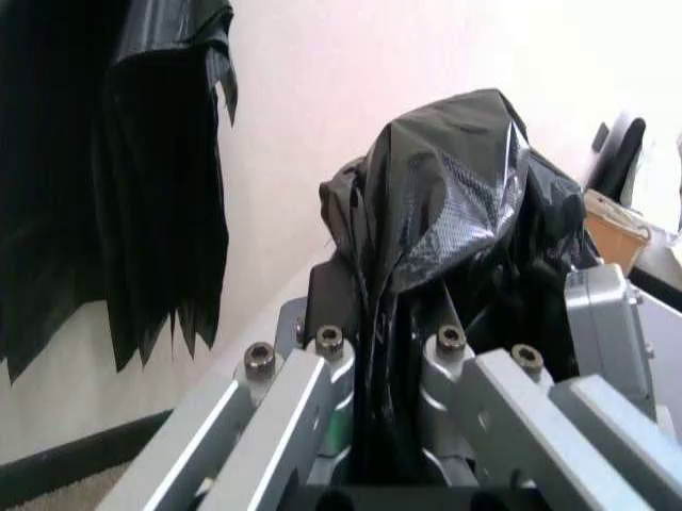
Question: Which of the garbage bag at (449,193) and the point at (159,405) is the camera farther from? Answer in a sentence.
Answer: The point at (159,405) sits farther back.

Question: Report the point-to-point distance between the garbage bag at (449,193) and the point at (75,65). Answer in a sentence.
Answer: It comes to 26.9 centimetres.

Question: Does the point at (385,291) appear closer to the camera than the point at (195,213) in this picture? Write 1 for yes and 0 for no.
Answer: 1

